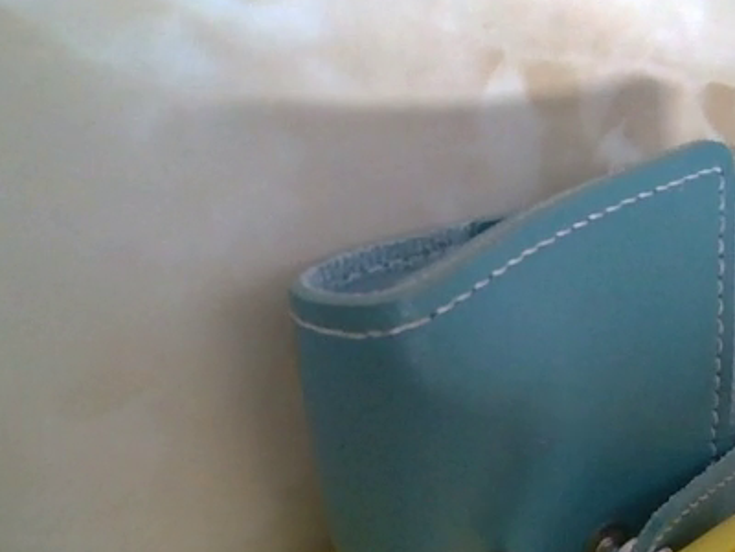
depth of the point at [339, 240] Its depth is about 76 mm.
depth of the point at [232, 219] Its depth is about 70 mm.
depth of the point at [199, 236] Its depth is about 68 mm.
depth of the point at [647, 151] Its depth is about 98 mm.
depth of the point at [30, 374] Its depth is about 63 mm.
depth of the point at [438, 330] Its depth is about 66 mm.
